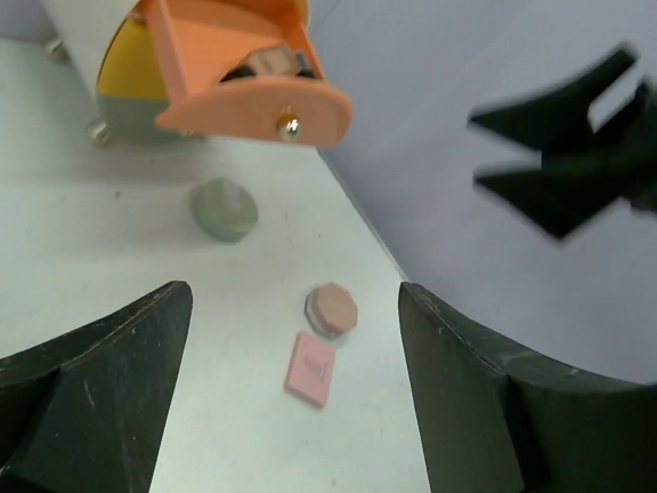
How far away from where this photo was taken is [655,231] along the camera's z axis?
0.60 m

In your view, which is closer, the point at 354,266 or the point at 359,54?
the point at 354,266

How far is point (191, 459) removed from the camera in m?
0.38

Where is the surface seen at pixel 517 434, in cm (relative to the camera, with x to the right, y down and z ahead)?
(2.8, 2.7, 6.6)

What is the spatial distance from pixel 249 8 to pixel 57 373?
470 millimetres

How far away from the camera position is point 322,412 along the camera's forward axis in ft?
1.64

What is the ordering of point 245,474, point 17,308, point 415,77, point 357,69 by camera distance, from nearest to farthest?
point 17,308 < point 245,474 < point 415,77 < point 357,69

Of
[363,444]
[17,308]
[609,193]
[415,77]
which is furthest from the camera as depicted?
[415,77]

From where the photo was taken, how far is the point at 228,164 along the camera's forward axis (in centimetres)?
60.8

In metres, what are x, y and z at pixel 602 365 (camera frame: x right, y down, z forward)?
(0.401, 0.174, 0.669)

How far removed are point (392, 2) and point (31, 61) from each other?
1.735ft

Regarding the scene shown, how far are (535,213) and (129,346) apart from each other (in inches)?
12.02

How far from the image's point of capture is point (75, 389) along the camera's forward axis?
0.256 feet

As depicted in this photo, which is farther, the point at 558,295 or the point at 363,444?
the point at 558,295

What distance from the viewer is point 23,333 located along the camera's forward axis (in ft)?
1.13

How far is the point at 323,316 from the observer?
53.9cm

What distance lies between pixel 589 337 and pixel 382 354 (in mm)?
314

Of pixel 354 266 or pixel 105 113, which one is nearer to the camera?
pixel 105 113

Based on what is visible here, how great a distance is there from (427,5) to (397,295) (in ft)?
1.48

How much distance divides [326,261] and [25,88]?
0.41m

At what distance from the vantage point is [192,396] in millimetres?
411

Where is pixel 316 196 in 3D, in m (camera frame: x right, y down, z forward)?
(-0.019, -0.078, 0.704)

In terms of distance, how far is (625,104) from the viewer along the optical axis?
1.126 ft
